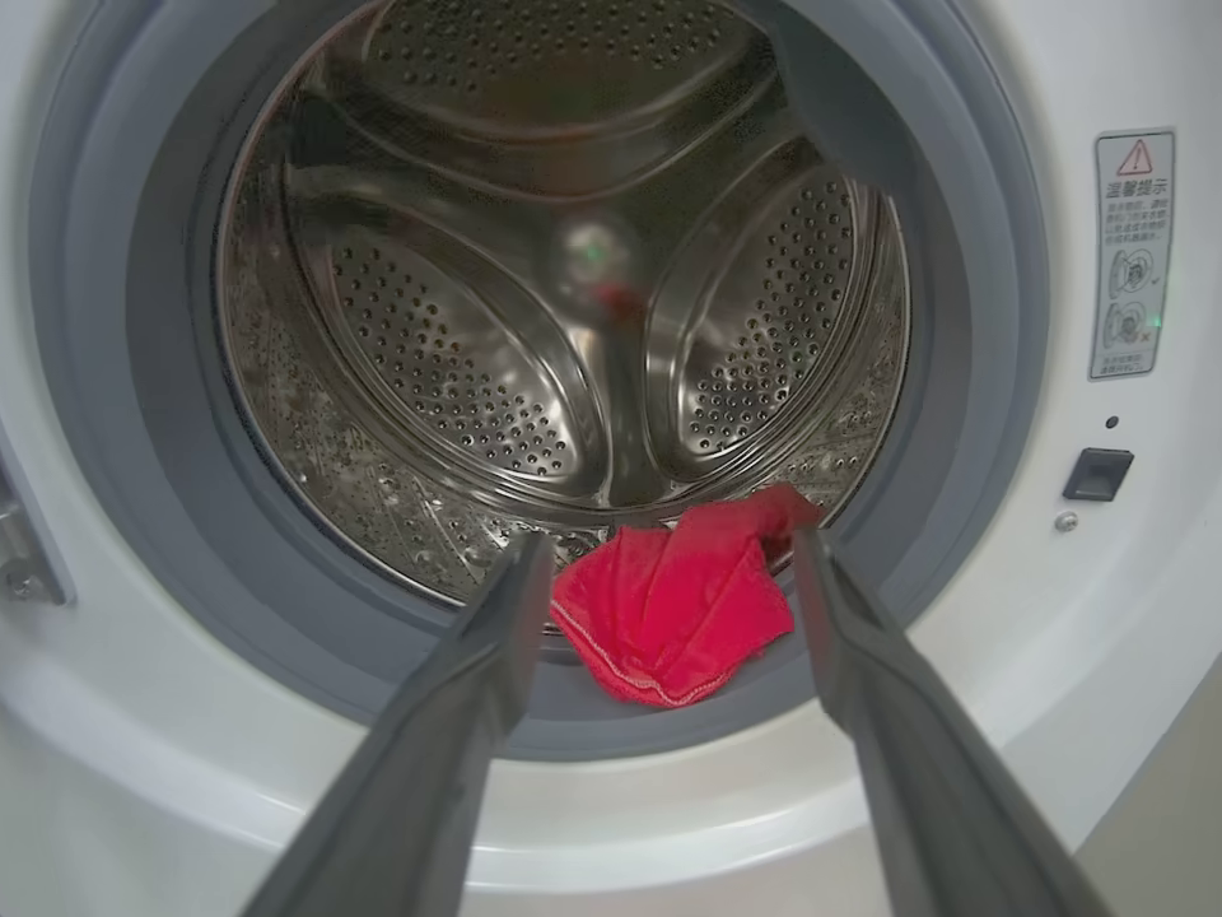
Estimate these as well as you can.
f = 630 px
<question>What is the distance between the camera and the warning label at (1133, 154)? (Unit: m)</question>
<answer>Close to 0.183 m.</answer>
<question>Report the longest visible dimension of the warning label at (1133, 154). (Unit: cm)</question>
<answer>About 8.1 cm.</answer>
